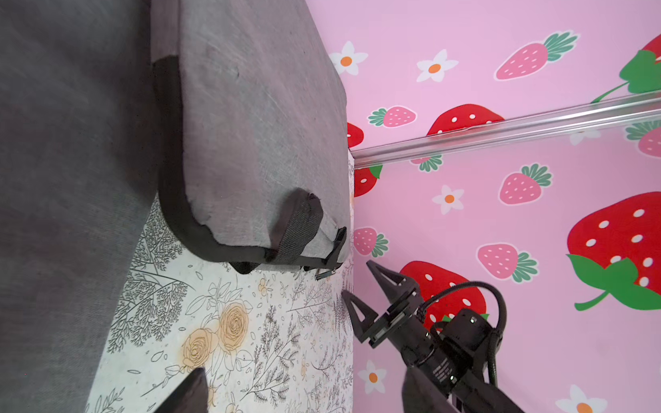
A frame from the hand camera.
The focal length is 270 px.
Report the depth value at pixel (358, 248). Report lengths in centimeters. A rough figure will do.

66

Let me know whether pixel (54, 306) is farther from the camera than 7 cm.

yes

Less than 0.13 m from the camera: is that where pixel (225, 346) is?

no

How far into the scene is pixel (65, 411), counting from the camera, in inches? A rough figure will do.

4

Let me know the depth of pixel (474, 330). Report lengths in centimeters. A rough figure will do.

38

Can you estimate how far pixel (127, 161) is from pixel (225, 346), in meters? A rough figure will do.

0.16

